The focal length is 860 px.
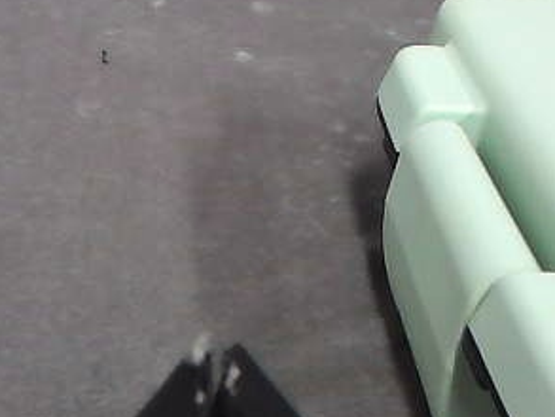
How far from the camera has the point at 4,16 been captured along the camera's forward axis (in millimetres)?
468

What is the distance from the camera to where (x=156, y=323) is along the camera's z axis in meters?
0.29

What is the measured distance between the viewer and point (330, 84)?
449 millimetres

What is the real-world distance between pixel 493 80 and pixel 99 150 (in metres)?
0.17

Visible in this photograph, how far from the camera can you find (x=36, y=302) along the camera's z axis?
29.2 centimetres

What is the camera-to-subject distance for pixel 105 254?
1.042 feet

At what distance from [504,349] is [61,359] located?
0.463ft

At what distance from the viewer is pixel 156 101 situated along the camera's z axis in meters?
0.41

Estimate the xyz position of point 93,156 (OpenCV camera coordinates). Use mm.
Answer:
(-80, -23, 369)

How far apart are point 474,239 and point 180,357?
0.11 meters

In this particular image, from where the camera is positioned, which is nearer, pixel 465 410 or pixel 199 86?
pixel 465 410

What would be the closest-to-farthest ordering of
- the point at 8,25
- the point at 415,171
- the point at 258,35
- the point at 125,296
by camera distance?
the point at 415,171
the point at 125,296
the point at 8,25
the point at 258,35

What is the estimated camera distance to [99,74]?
16.86 inches

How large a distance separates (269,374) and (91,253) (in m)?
0.08

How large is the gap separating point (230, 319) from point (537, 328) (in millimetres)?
125

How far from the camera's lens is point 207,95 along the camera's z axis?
0.42 metres

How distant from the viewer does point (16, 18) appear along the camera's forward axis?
468 mm

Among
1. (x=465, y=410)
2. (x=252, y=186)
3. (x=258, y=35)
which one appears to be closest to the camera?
(x=465, y=410)

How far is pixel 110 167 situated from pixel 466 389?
185 millimetres

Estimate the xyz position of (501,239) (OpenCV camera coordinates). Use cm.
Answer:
(5.7, 0.8, 22.8)

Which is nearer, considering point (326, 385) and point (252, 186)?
point (326, 385)

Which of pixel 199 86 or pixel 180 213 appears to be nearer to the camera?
pixel 180 213

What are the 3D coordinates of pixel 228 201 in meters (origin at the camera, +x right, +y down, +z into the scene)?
(-0.020, -0.003, 0.355)
